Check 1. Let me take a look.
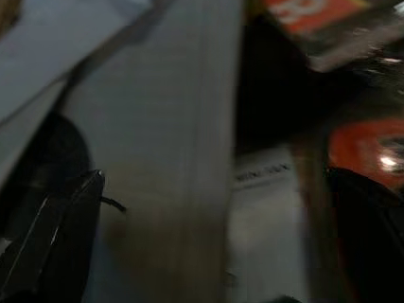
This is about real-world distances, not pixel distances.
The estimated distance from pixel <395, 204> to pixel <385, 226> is 0.008 meters.
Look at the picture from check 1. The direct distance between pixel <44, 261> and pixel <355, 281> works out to 0.066 meters.
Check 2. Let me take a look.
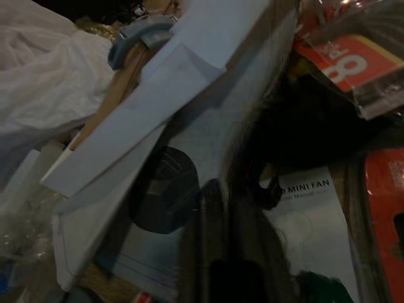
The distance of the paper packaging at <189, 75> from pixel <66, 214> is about 0.083 meters.
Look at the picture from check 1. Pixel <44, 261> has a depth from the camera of 0.071 meters.
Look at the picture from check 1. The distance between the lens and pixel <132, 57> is 0.136 meters.
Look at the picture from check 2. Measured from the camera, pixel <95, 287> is 0.120 meters away.
